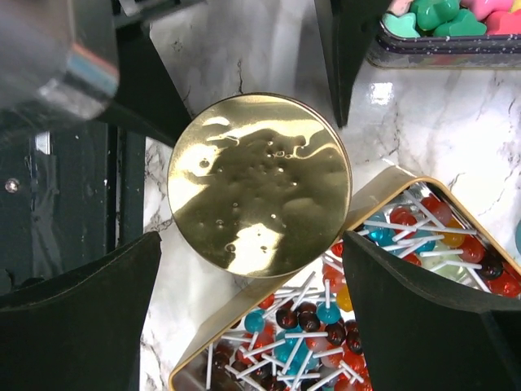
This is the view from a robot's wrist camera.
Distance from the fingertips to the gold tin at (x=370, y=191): 73 millimeters.
